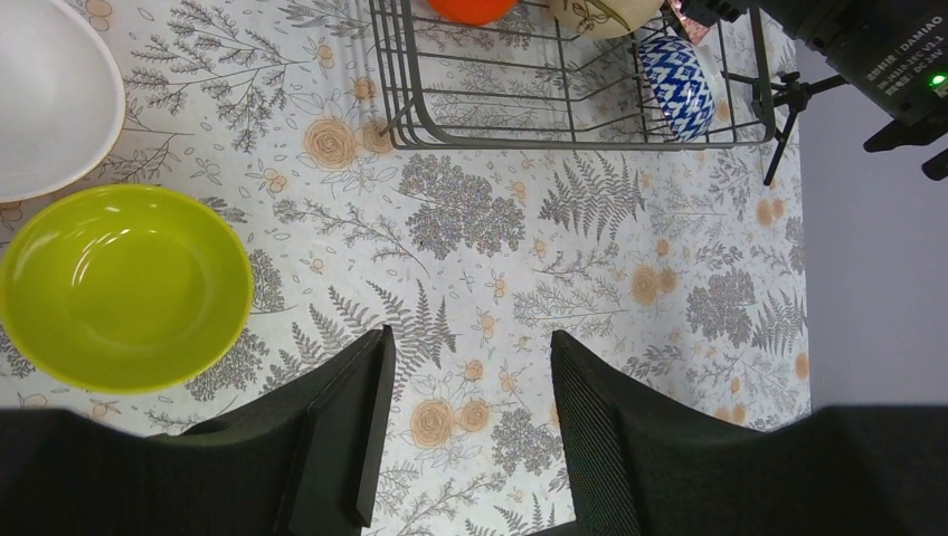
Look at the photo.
The longest measurement of the blue-and-white bowl is around 10.0 centimetres.
The span of the blue-and-white bowl from edge to edge is 4.9 centimetres.
The picture puts the blue-and-white bowl at a depth of 43.4 centimetres.
